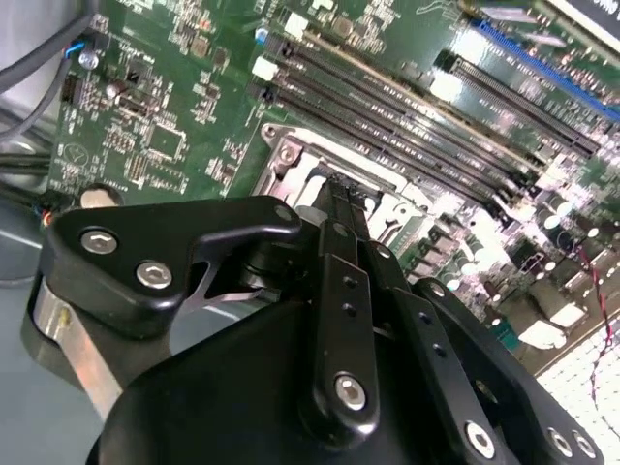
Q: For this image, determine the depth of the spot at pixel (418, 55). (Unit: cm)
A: I'd estimate 17.3cm.
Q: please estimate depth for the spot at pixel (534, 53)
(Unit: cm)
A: I'd say 15.2cm.
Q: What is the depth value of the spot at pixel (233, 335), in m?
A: Somewhere near 0.072m.
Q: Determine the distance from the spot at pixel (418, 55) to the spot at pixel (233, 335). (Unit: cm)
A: Close to 15.5cm.
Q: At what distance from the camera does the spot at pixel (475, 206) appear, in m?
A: 0.215m or so.
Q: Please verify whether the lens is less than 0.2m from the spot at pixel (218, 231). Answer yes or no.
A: Yes
